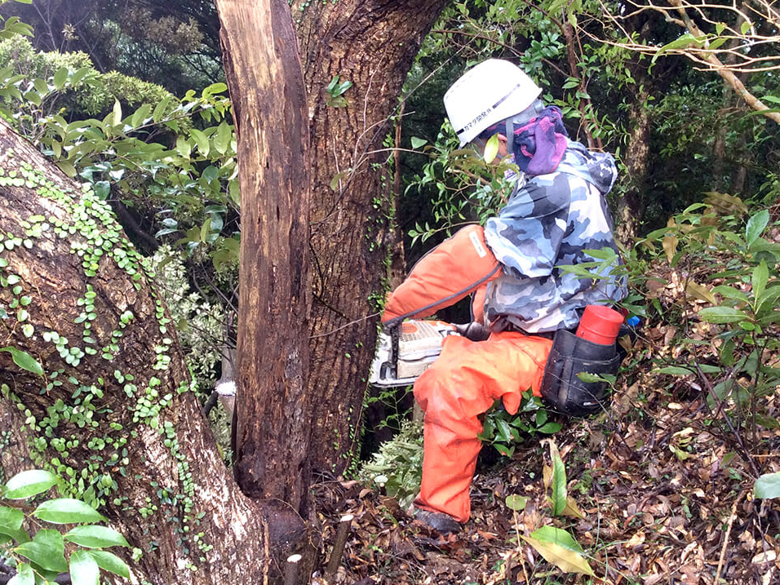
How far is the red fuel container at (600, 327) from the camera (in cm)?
249.0
